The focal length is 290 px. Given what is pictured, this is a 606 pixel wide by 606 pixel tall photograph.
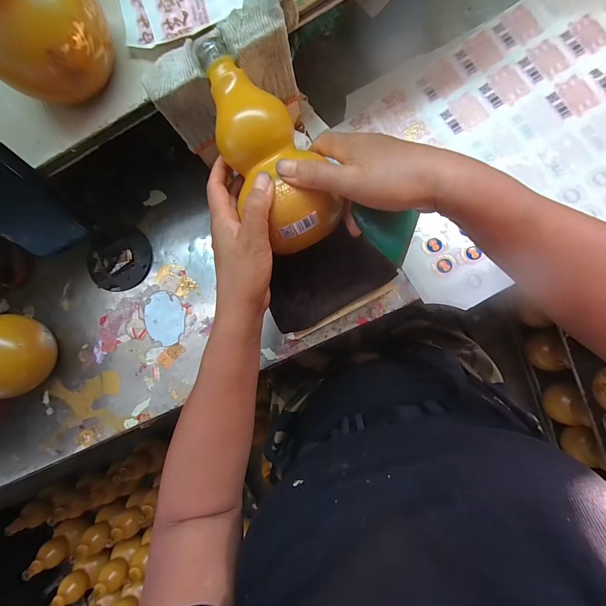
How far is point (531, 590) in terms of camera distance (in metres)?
0.137

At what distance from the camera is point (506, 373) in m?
0.858

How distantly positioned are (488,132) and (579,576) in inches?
15.71

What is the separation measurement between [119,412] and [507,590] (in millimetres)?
413

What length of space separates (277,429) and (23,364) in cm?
33.3

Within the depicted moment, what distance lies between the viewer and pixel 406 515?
179mm

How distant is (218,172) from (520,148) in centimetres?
33.9

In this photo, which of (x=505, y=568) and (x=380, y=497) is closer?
(x=505, y=568)

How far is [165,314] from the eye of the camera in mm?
382

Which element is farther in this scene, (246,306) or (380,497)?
(246,306)

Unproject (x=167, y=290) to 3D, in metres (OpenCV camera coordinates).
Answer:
(-0.180, -0.016, 0.387)

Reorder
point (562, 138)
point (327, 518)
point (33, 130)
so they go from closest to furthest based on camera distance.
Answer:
point (327, 518)
point (33, 130)
point (562, 138)

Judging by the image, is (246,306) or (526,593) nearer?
(526,593)

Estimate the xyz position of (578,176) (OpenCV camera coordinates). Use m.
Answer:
(0.307, -0.141, 0.324)

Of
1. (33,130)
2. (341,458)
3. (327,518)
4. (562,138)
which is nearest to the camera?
(327,518)

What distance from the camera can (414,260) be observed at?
0.344 meters

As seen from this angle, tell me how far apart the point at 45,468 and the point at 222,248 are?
41.7cm

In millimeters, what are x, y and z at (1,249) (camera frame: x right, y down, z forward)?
(-432, -77, 417)

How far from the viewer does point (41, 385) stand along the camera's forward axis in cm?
38.7

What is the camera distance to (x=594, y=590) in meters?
0.128

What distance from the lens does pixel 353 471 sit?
21.8 cm

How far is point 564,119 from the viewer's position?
330mm

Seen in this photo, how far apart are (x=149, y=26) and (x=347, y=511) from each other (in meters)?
0.434
